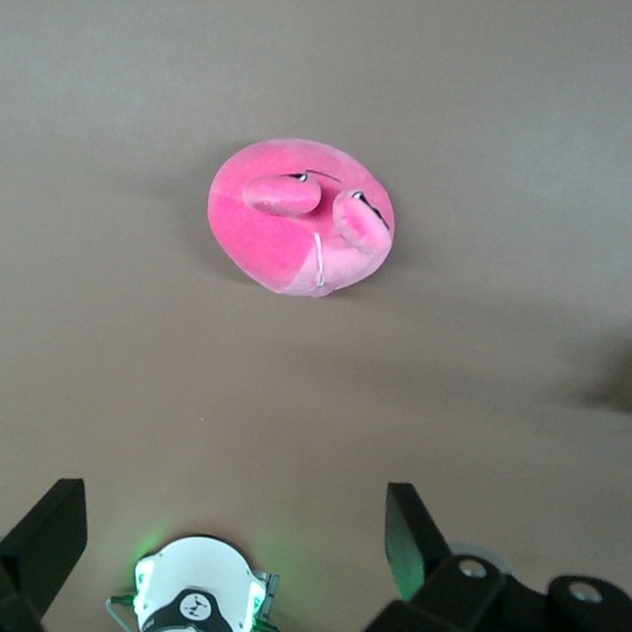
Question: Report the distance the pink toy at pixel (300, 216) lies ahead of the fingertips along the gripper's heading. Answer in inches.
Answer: Around 11.0 inches.

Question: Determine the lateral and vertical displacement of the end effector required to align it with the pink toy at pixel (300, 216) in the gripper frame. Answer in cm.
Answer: 3.7 centimetres right / 12.7 centimetres up.

